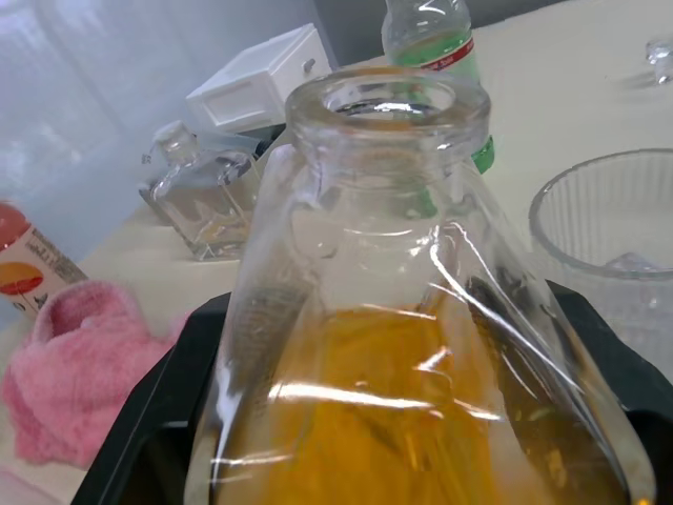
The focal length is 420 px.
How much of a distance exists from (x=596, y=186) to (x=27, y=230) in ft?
1.42

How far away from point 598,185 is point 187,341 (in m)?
0.16

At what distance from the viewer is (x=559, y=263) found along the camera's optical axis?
0.445ft

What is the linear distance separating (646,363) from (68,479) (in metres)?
0.32

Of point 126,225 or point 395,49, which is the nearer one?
point 395,49

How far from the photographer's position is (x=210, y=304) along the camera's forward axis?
7.7 cm

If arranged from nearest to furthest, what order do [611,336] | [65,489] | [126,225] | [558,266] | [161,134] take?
1. [611,336]
2. [558,266]
3. [65,489]
4. [161,134]
5. [126,225]

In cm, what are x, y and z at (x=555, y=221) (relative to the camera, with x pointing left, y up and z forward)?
(-8.4, 1.1, 15.8)

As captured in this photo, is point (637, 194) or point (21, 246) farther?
point (21, 246)

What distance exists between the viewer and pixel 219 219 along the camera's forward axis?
35.9cm

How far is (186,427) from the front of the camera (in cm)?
6.1

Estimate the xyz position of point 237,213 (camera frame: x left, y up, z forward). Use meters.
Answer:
(0.085, 0.031, 0.355)

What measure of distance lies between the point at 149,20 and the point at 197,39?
0.10 m

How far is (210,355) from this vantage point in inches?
2.64

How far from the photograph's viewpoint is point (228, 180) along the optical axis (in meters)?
0.35

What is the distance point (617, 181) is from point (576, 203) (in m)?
0.02

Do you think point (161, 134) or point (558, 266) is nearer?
point (558, 266)

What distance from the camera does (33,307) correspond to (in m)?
0.37

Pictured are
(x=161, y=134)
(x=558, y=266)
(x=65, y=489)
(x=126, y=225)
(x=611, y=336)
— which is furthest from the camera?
(x=126, y=225)

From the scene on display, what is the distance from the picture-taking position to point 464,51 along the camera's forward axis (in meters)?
0.29

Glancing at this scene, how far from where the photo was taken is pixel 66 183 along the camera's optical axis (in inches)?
25.41

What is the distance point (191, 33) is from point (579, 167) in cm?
88.1

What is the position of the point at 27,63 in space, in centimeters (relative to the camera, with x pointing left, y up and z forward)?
(45.5, 27.3, 60.6)
